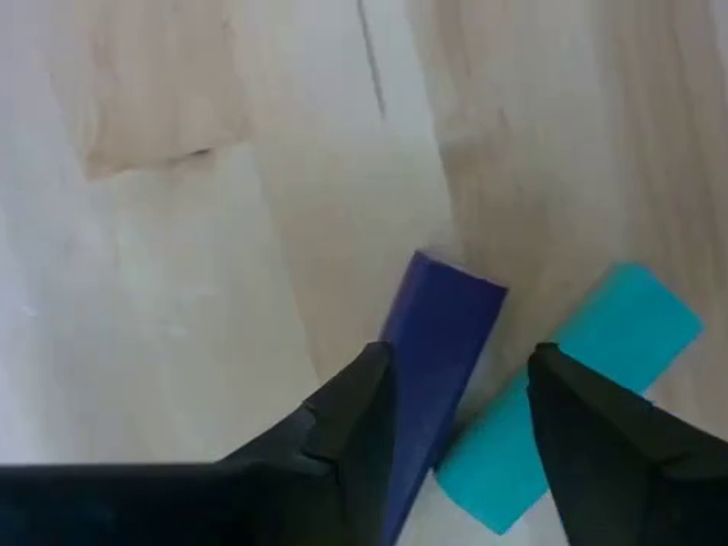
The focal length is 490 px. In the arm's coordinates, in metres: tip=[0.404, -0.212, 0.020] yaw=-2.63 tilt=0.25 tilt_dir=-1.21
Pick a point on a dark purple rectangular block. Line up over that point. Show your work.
Dark purple rectangular block: at (446, 308)
Where the gripper would land: (458, 350)
Gap right in the image ≈ -0.003 m
Gap up in the image ≈ 0.011 m
Image right, in the arm's axes = (cos(yaw), sin(yaw)) = (cos(-2.63), sin(-2.63)) = (-0.872, -0.490)
Image up, in the arm's axes = (-sin(yaw), cos(yaw)) = (0.490, -0.872)
Move = gap right × image right + gap up × image up = -0.003 × (-0.872, -0.490) + 0.011 × (0.490, -0.872) = (0.008, -0.008) m
Goal = tip + move = (0.404, -0.212) + (0.008, -0.008) = (0.412, -0.220) m
Length of the move = √(0.008² + (-0.008)²) = 0.011 m
Lined up before the move (within 0.02 m)? 0.011 < 0.02, so yes
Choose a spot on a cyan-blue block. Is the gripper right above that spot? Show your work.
Cyan-blue block: at (631, 328)
Where the gripper would land: (458, 350)
Gap right in the image ≈ 0.042 m
Gap up in the image ≈ 0.005 m
Image right, in the arm's axes = (cos(yaw), sin(yaw)) = (cos(-2.63), sin(-2.63)) = (-0.872, -0.490)
Image up, in the arm's axes = (-sin(yaw), cos(yaw)) = (0.490, -0.872)
Move = gap right × image right + gap up × image up = 0.042 × (-0.872, -0.490) + 0.005 × (0.490, -0.872) = (-0.034, -0.025) m
Goal = tip + move = (0.404, -0.212) + (-0.034, -0.025) = (0.370, -0.237) m
Length of the move = √((-0.034)² + (-0.025)²) = 0.042 m
Lined up (within 0.02 m)? 0.042 ≥ 0.02, so no
